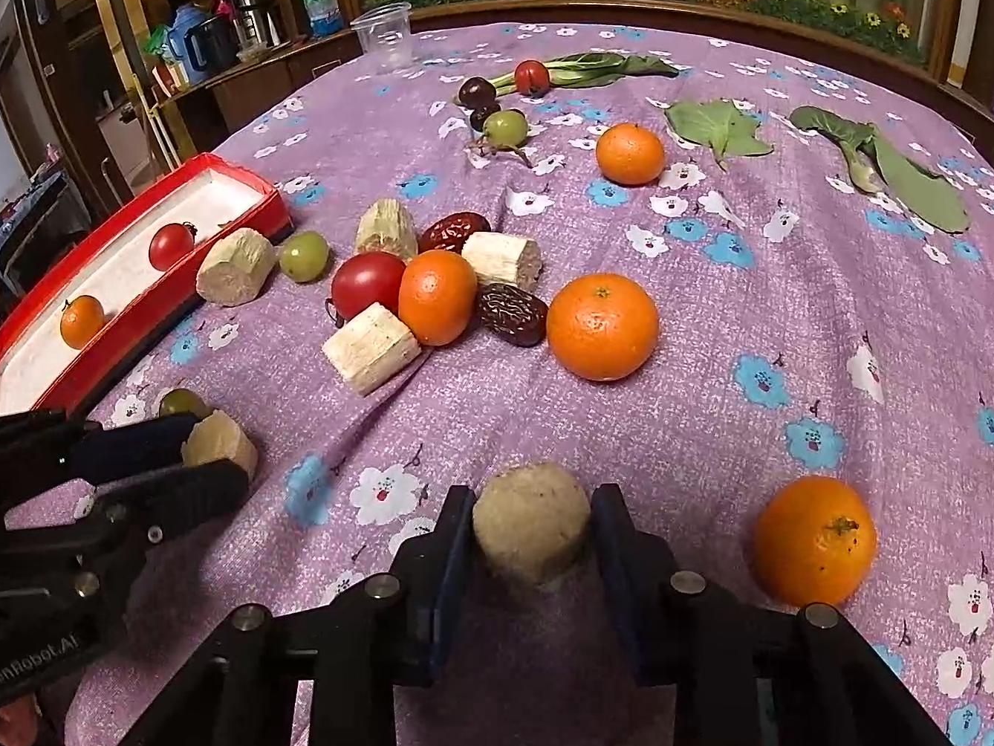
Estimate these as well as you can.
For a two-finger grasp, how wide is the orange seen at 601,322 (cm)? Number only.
3.5
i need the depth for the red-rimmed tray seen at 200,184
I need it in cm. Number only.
30.1
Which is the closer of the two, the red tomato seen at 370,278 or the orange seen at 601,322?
orange
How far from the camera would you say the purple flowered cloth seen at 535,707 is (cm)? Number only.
9.4
